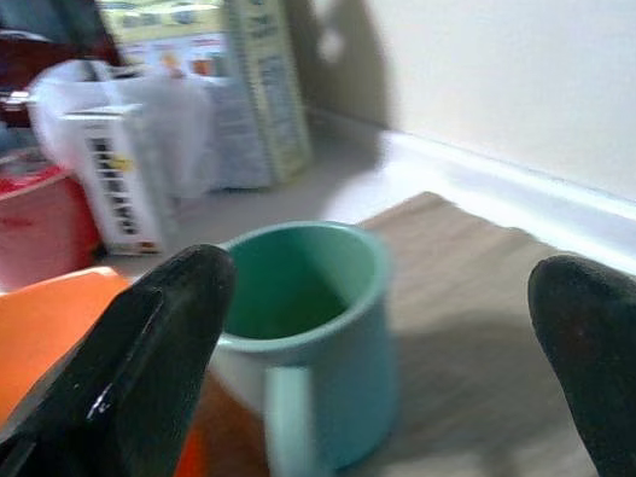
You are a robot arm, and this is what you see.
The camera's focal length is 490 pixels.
hey which is further back, the spot at pixel (126, 176) or the spot at pixel (339, 7)
That's the spot at pixel (339, 7).
What depth does the camera see the spot at pixel (361, 188) at?
Its depth is about 422 mm.
is the spot at pixel (448, 126) behind the spot at pixel (250, 180) depth-wise
(yes/no)
no
